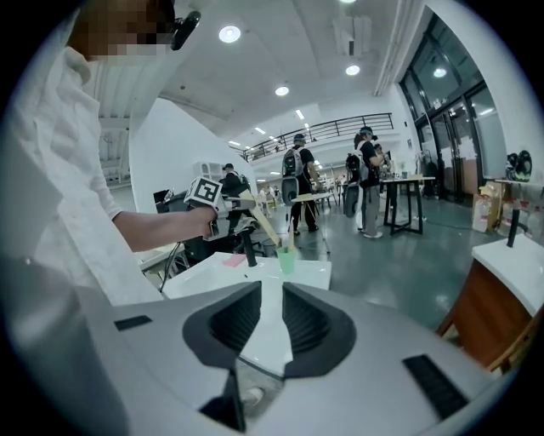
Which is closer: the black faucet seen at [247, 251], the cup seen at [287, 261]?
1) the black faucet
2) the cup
2) the cup
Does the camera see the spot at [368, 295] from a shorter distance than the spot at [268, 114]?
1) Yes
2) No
1) Yes
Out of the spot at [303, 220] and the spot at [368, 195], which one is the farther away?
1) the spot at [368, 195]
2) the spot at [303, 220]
2) the spot at [303, 220]
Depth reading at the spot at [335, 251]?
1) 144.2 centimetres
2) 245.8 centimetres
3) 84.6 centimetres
1) 144.2 centimetres
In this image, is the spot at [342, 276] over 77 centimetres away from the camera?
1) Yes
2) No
1) Yes
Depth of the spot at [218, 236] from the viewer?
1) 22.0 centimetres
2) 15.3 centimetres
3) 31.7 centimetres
3) 31.7 centimetres
